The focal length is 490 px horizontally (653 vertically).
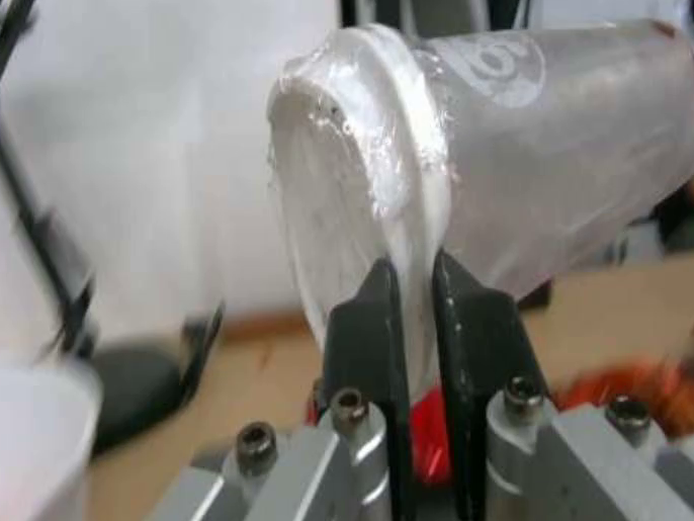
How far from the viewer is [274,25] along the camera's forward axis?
571 millimetres

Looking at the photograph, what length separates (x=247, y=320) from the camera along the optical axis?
594 mm

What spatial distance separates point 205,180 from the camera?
1.835 feet

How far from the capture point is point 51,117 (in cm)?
56.1

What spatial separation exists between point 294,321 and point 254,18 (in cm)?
27.0

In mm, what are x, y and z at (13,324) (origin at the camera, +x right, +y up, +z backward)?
(-386, -55, -586)

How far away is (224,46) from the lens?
1.865 feet

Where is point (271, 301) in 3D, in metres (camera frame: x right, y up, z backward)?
(-0.089, -0.037, -0.590)

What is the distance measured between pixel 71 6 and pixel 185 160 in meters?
0.169

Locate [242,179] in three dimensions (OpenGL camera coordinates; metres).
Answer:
(-0.117, 0.069, -0.561)

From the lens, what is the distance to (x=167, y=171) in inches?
22.89

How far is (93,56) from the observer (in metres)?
0.556

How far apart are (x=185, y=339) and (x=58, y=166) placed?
0.204 metres

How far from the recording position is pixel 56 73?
0.555m

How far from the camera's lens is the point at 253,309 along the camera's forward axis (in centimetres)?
59.0
